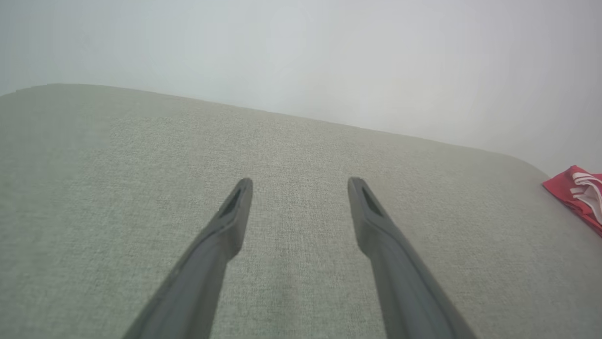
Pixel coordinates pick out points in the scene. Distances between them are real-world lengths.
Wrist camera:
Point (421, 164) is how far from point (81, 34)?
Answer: 0.670m
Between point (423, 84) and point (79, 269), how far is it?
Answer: 0.692m
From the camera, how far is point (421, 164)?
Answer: 0.356m
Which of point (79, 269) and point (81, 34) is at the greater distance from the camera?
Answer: Point (81, 34)
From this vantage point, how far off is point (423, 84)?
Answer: 0.595m
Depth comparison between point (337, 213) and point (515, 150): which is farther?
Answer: Point (515, 150)
